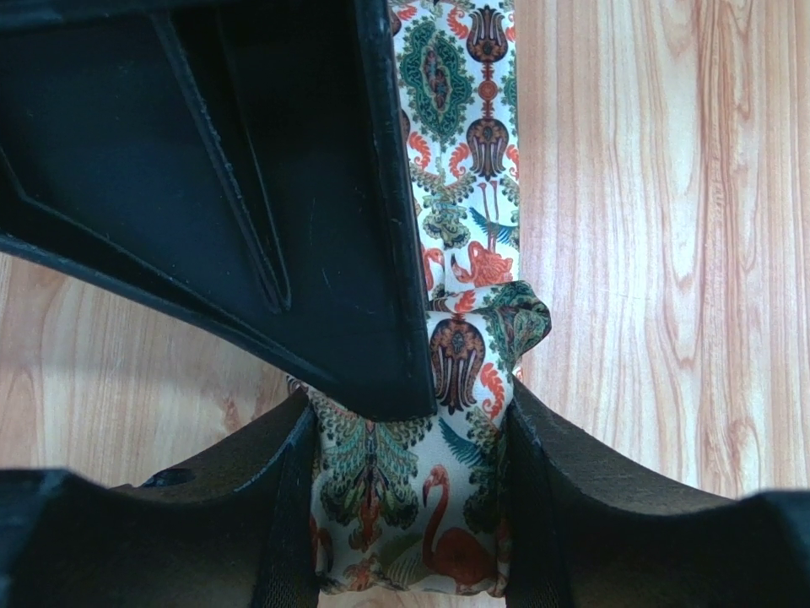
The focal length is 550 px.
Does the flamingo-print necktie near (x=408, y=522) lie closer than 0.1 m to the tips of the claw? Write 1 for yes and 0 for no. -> 1
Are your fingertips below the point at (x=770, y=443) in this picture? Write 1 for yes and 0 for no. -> 0
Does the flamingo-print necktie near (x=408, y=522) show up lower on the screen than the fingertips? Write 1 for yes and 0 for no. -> 1
